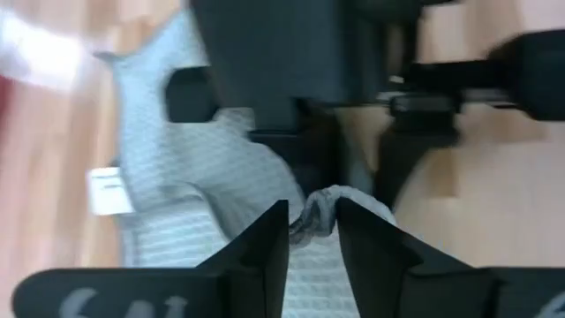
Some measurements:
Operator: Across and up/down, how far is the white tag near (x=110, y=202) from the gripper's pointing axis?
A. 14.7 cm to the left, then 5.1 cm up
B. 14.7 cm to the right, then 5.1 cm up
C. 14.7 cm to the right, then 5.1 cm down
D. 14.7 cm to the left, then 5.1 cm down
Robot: D. 14.7 cm to the left, then 5.1 cm down
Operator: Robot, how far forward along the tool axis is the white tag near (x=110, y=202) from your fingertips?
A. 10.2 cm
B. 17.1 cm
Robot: A. 10.2 cm
